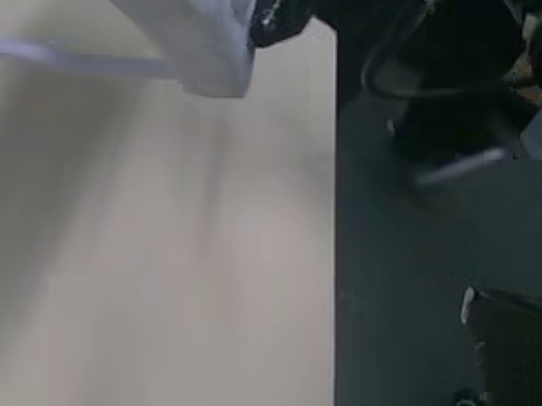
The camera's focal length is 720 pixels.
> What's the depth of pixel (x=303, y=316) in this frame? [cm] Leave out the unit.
32.6
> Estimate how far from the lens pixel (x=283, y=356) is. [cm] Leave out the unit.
29.8
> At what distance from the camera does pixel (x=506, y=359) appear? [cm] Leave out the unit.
9.5
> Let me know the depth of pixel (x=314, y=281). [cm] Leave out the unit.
35.0
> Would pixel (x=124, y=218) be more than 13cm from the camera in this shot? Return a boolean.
True
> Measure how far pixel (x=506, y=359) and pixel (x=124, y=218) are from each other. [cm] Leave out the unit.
22.5
